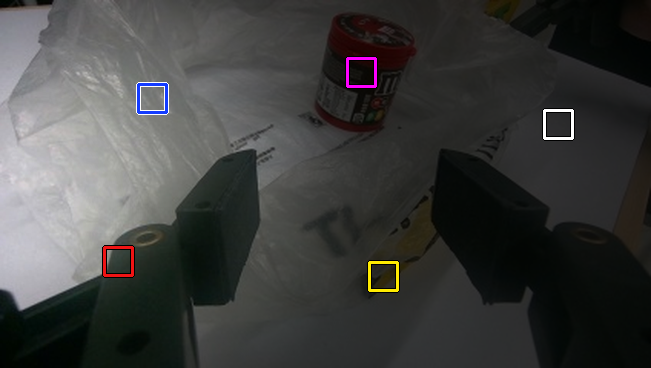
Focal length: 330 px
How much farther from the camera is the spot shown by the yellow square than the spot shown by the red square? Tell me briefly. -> 4.4 in, approximately.
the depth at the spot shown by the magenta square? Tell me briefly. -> Approximately 9.5 in.
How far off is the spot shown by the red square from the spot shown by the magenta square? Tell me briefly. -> 8.3 in or so.
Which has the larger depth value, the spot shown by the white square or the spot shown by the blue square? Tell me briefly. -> The spot shown by the white square, by depth.
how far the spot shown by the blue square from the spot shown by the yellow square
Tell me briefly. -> About 5.4 in, straight-line.
